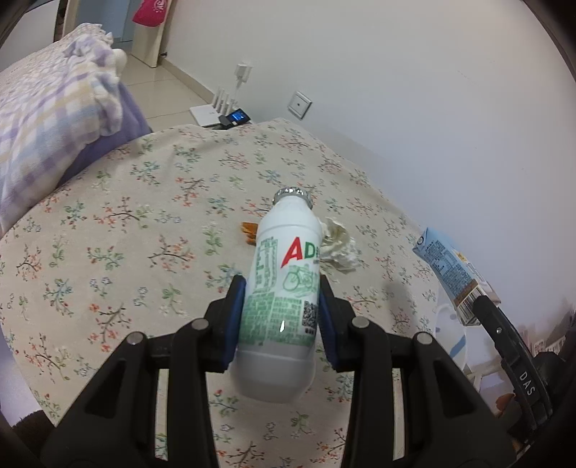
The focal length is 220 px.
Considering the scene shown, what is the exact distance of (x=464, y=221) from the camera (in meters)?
0.513

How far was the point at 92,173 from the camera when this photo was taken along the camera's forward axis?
0.223 metres

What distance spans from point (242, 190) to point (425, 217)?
0.601m

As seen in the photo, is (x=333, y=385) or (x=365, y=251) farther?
(x=365, y=251)

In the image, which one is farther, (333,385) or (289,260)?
(333,385)

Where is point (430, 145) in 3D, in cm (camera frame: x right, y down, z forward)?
(45.7, -24.2, 51.8)

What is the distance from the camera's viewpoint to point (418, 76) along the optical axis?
0.447 meters

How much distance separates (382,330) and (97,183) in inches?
13.62

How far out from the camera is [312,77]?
684 millimetres

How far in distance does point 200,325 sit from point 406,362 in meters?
0.080

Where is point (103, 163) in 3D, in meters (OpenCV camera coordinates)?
(-0.253, -0.091, 0.235)

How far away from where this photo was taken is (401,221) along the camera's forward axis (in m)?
0.471

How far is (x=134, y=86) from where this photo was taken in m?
1.088

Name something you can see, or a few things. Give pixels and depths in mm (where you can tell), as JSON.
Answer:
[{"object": "floral bed sheet", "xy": [144, 223], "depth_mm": 240}, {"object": "purple plaid blanket", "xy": [46, 122]}, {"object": "router", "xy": [216, 112]}, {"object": "crumpled white tissue", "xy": [338, 247], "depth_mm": 291}, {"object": "white plastic drink bottle", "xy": [284, 288], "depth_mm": 95}]

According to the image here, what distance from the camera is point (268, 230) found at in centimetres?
11.7

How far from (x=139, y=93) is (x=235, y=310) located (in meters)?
1.622

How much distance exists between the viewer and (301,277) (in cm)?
9.9

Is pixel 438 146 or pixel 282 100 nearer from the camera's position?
pixel 438 146
